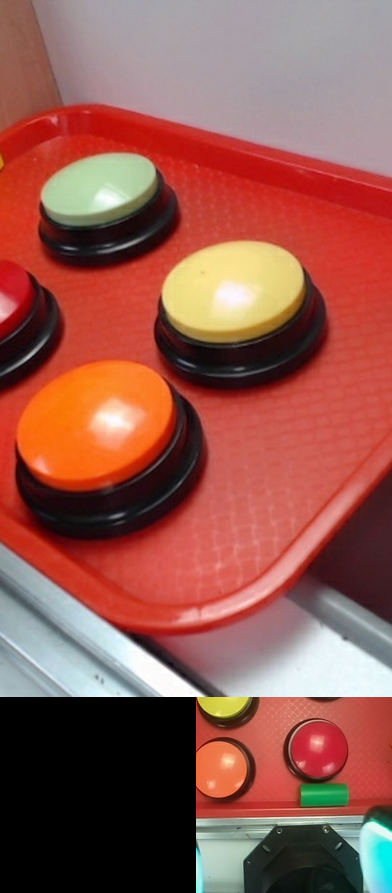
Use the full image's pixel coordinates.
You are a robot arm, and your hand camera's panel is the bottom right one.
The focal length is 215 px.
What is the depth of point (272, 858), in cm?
25.7
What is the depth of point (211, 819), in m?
0.286
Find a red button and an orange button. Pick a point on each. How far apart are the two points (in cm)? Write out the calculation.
Red button: at (317, 747), depth ≈ 26.1 cm
Orange button: at (219, 768), depth ≈ 26.1 cm
Gap in the image plane ≈ 12.2 cm
Depth gap = 26.1 - 26.1 = 0.0 cm
Straight-line distance = √(gap in the image plane² + depth gap²) = √(12.2² + 0.0²) = 12.2 cm
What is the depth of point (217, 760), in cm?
26.1
